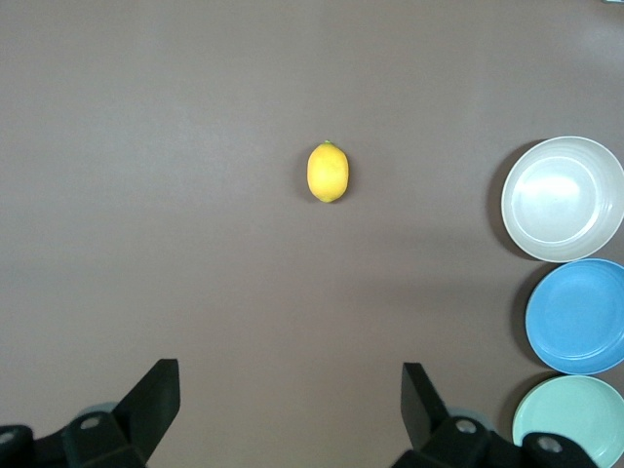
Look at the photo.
(1) I'd like the distance from the camera to point (280, 209). (Unit: inches) Format: JSON
Solution: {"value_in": 24.1}
(2) What's the camera's distance to point (322, 276)? (Unit: inches) Format: JSON
Solution: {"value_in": 24.7}
(3) Let me know the depth of point (17, 100). (Unit: inches) Format: JSON
Solution: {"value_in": 23.2}
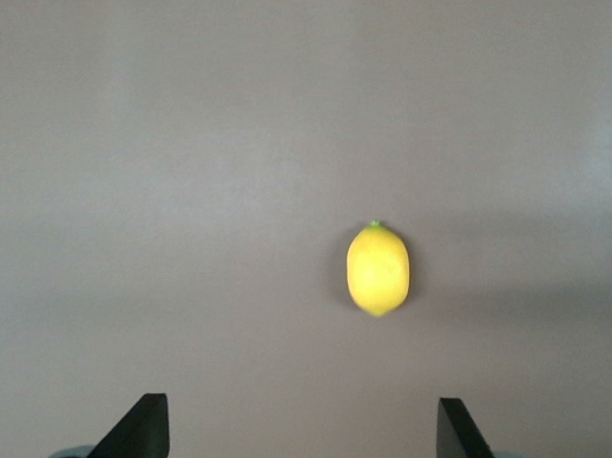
(4) I'd like the distance from the camera to point (498, 37). (Unit: inches) Format: JSON
Solution: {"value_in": 17.9}
(5) What's the camera's distance to point (611, 387)? (Unit: inches) Format: JSON
Solution: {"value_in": 18.0}
(6) Let me know the depth of point (337, 333). (Unit: inches) Format: JSON
Solution: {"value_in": 19.5}
